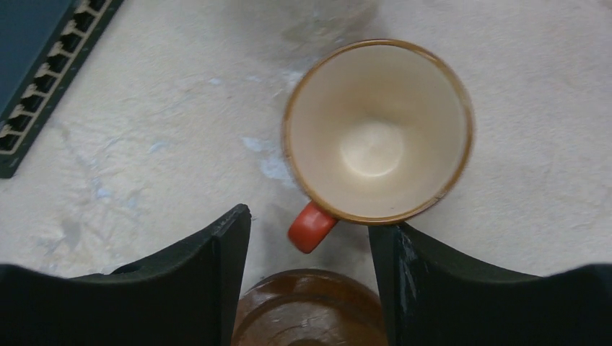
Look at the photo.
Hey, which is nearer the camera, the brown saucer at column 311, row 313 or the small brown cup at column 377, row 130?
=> small brown cup
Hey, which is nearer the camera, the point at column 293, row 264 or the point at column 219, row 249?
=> point at column 219, row 249
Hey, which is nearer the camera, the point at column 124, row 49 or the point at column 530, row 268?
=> point at column 530, row 268
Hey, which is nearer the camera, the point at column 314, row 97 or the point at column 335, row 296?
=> point at column 314, row 97
